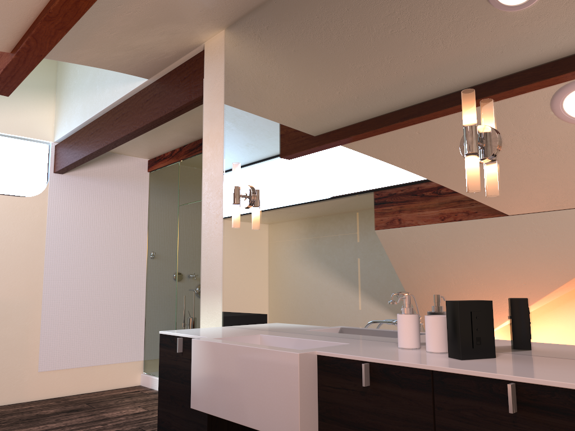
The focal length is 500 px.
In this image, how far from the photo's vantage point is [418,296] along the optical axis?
5.72ft

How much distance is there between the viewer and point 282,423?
1.58 metres

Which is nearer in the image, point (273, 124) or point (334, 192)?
point (334, 192)

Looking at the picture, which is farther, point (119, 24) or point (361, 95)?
point (119, 24)

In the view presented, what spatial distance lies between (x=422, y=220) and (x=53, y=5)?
1513mm

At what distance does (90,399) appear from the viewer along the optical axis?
4.76m

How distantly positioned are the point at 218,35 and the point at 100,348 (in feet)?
11.7

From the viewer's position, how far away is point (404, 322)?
64.2 inches

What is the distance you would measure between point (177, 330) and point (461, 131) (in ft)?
5.02

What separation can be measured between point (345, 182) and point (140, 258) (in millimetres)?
3974

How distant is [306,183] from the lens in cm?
221

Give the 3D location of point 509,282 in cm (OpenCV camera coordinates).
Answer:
(67, 14, 151)

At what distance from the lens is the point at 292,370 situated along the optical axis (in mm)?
1554

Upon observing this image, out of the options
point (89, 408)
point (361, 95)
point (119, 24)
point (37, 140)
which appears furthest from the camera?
point (37, 140)

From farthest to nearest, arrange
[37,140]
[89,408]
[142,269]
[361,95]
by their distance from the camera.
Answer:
[142,269] → [37,140] → [89,408] → [361,95]

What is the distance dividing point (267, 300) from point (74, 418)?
105 inches

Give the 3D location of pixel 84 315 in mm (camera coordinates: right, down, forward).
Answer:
(-2064, 811, 5058)

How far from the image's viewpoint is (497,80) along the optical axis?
1603mm

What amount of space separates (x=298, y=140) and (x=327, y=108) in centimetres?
20

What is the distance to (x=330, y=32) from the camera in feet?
7.24

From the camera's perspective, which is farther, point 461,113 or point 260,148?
point 260,148

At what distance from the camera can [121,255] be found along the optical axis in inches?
211

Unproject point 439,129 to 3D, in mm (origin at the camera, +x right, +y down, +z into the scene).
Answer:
(531, -371, 1739)
